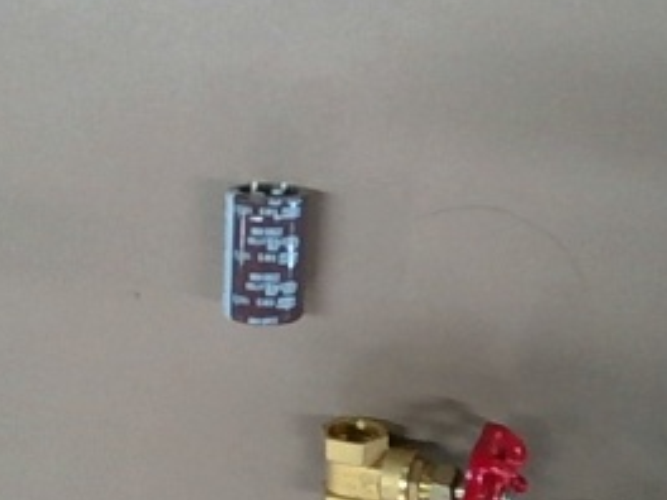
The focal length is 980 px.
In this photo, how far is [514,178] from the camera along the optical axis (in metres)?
0.350

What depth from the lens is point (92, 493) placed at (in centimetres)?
40.1

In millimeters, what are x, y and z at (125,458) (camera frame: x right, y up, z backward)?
(-86, -86, -395)

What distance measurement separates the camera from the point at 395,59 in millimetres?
346

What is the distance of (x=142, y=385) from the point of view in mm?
387

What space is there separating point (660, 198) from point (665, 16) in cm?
6.1

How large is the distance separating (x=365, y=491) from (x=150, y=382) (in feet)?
0.314

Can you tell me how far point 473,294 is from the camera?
0.361 metres

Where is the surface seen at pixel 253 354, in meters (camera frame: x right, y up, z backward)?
(-0.031, -0.041, -0.378)

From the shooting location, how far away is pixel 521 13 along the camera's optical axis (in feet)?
1.107

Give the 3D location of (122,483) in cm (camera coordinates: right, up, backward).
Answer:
(-8.8, -9.7, -39.8)

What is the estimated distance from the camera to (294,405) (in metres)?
0.380

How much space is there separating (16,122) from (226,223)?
95mm

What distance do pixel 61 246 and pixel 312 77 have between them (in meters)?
0.118

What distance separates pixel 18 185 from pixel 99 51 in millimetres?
62

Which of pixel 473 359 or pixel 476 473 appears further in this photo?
pixel 473 359

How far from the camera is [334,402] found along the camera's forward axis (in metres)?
0.378

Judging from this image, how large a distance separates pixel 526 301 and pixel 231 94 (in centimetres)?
13.1

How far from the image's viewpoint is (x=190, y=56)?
354 millimetres
